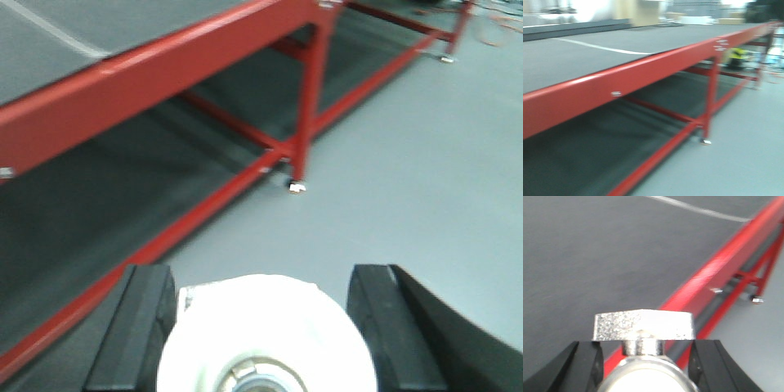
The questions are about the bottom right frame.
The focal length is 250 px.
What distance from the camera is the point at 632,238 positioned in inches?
25.02

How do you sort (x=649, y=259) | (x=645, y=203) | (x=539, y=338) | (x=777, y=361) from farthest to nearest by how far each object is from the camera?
(x=777, y=361), (x=645, y=203), (x=649, y=259), (x=539, y=338)

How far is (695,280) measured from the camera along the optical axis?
0.50 meters

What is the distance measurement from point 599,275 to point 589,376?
44.8 cm

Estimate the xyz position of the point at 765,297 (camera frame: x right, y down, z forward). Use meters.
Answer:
(0.898, 0.023, 2.070)

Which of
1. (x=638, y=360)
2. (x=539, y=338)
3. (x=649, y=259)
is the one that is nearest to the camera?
(x=638, y=360)

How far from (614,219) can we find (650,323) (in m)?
0.65

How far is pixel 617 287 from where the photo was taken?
1.620 feet

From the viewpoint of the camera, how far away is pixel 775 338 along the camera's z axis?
5.862ft

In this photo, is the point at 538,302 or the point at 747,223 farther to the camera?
the point at 747,223

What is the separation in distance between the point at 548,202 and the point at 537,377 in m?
0.90

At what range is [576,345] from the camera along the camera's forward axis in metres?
0.11

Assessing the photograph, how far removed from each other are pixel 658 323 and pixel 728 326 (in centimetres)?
184.2

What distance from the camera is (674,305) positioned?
447 millimetres

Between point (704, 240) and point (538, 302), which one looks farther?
point (704, 240)

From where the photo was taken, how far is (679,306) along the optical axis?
44.7 centimetres

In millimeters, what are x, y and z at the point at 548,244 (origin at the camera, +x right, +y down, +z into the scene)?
(-267, -124, 620)

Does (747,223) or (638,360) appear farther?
(747,223)

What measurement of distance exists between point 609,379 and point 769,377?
69.45 inches

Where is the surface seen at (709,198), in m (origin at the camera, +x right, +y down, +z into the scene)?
(0.186, -0.320, 0.844)

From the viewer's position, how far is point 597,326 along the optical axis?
11.4 centimetres

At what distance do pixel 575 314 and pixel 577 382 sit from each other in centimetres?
37.1

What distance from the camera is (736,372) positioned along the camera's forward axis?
94 mm
